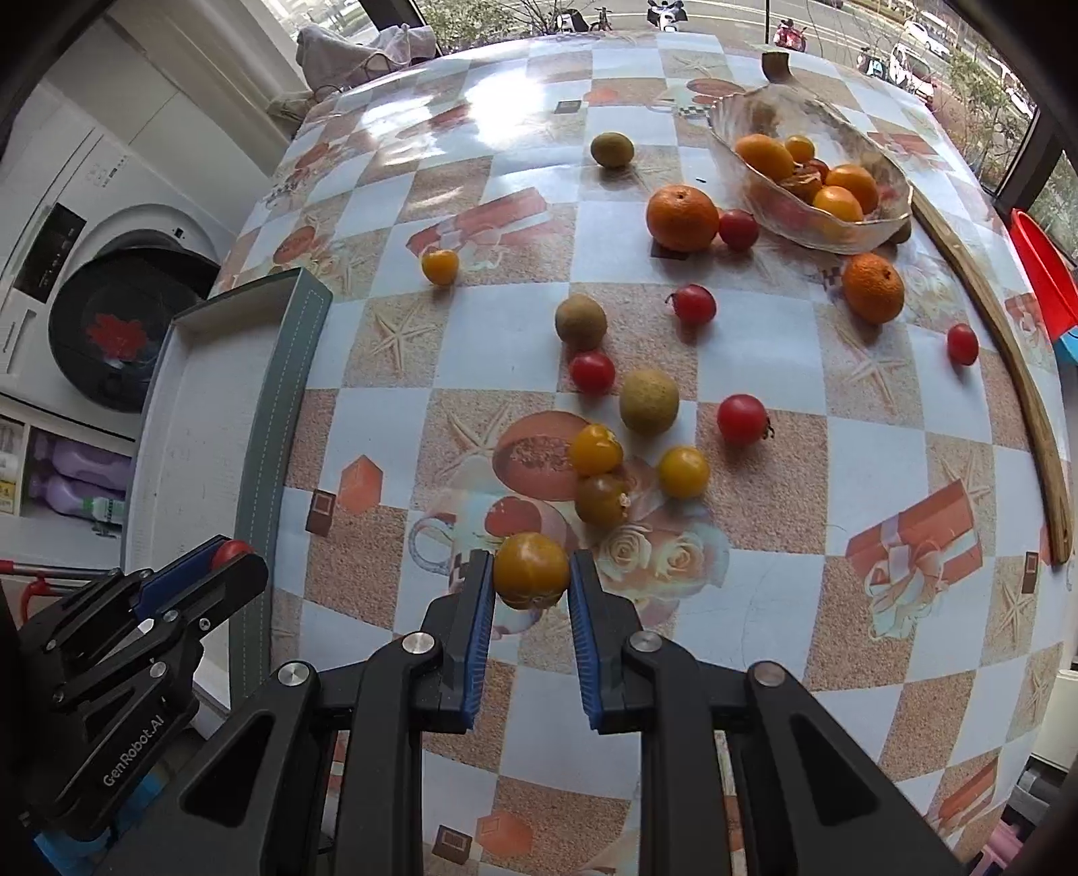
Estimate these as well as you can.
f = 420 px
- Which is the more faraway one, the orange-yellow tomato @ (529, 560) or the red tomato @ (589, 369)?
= red tomato
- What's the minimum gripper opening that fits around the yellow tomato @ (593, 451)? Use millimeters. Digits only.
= 21
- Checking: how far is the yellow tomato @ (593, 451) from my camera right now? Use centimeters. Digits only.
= 16.4
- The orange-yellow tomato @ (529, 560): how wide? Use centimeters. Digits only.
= 2.1
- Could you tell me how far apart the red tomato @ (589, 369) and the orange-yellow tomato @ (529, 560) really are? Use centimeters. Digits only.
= 9.4
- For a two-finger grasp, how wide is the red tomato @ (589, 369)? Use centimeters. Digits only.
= 2.0
